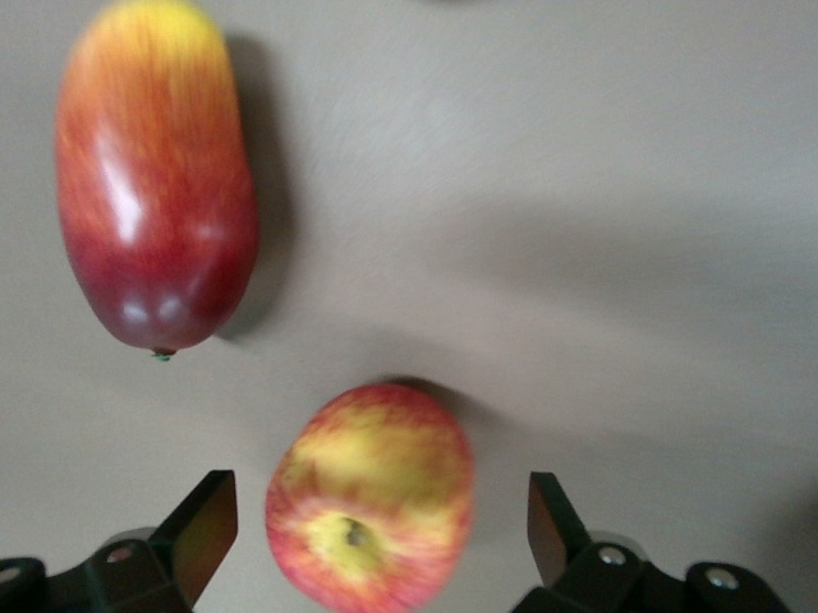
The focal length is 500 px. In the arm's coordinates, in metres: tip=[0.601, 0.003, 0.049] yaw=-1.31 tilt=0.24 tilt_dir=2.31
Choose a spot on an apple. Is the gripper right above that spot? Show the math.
Apple: at (372, 498)
Where the gripper would land: (381, 499)
Offset right in the image ≈ 0.001 m
Offset up in the image ≈ 0.009 m
Image right, in the arm's axes = (cos(yaw), sin(yaw)) = (cos(-1.31), sin(-1.31)) = (0.258, -0.966)
Image up, in the arm's axes = (-sin(yaw), cos(yaw)) = (0.966, 0.258)
Move = offset right * image right + offset up * image up = 0.001 * (0.258, -0.966) + 0.009 * (0.966, 0.258) = (0.009, 0.001) m
Goal = tip + move = (0.601, 0.003) + (0.009, 0.001) = (0.610, 0.004) m
Length of the move = sqrt(0.009^2 + 0.001^2) = 0.009 m
Lined up (within 0.02 m)? 0.009 < 0.02, so yes
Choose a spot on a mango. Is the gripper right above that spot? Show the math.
Mango: at (154, 179)
Where the gripper would land: (381, 499)
Offset right in the image ≈ -0.069 m
Offset up in the image ≈ 0.105 m
Image right, in the arm's axes = (cos(yaw), sin(yaw)) = (cos(-1.31), sin(-1.31)) = (0.258, -0.966)
Image up, in the arm's axes = (-sin(yaw), cos(yaw)) = (0.966, 0.258)
Move = offset right * image right + offset up * image up = -0.069 * (0.258, -0.966) + 0.105 * (0.966, 0.258) = (0.084, 0.094) m
Goal = tip + move = (0.601, 0.003) + (0.084, 0.094) = (0.685, 0.097) m
Length of the move = sqrt(0.084^2 + 0.094^2) = 0.126 m
Lined up (within 0.02 m)? 0.126 >= 0.02, so no
